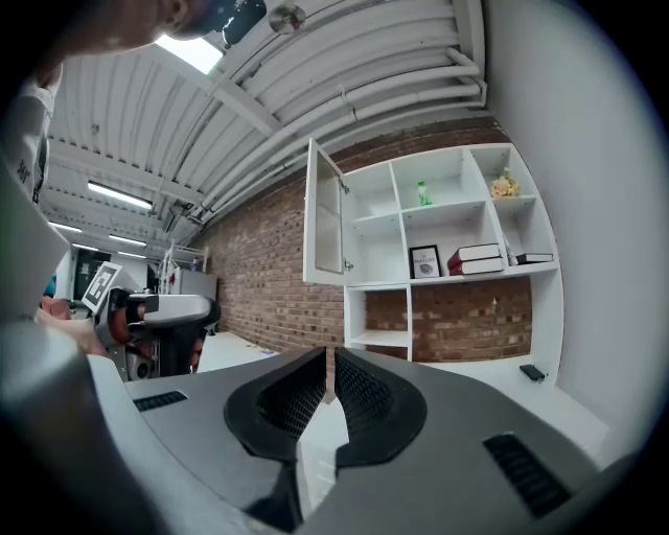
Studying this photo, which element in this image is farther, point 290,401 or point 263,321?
point 263,321

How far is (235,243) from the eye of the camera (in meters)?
1.924

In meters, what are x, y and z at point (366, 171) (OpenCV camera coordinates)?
(0.189, -0.534, 0.794)

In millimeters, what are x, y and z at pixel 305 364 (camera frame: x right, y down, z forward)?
(-16, 58, 86)

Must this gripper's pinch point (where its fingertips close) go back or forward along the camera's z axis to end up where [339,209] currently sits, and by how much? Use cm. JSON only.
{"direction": "forward", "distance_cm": 64.0}

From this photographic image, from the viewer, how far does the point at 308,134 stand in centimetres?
111.2

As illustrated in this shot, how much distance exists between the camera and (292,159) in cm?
137.6

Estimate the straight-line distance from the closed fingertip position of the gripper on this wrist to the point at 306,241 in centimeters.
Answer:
43.6

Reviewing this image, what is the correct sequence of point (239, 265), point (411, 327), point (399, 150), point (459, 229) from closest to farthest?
point (411, 327)
point (459, 229)
point (399, 150)
point (239, 265)

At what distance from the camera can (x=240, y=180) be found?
160.7 cm

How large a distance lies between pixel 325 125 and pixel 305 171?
20.79 inches

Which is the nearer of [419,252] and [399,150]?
[419,252]

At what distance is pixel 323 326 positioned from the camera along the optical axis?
1.103 m

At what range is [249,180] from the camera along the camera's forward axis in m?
1.572

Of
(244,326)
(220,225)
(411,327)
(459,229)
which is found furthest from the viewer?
(220,225)

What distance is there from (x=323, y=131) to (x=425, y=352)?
1.752 m

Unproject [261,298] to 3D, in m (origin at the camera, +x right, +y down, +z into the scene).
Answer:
(-0.703, 0.307, 1.485)

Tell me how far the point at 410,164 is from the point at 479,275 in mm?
652

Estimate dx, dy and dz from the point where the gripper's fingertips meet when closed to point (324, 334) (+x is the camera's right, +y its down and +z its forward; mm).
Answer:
(-50, 434, 983)

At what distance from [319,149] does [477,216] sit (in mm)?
839

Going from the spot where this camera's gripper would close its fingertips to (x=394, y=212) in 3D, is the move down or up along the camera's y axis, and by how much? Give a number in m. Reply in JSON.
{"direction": "up", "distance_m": 0.303}

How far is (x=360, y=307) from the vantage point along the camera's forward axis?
86.4 centimetres

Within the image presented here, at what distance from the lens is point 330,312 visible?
109.3cm

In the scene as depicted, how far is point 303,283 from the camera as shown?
4.109 ft

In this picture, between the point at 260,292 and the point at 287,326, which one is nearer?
the point at 287,326

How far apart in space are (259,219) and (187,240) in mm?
3311

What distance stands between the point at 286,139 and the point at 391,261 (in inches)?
63.19
